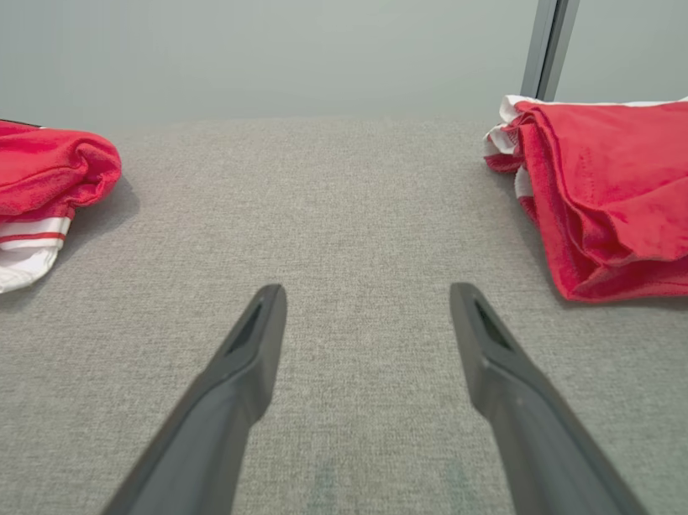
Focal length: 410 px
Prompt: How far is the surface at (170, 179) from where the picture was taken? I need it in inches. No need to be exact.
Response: 13 in

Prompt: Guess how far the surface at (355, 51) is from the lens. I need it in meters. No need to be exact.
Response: 0.65 m

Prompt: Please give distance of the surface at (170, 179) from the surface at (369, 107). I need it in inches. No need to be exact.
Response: 18 in

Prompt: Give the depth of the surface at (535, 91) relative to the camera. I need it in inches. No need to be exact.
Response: 27 in

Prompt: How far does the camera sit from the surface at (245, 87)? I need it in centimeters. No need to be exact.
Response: 69 cm

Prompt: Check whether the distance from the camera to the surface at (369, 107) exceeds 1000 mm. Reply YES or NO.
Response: NO

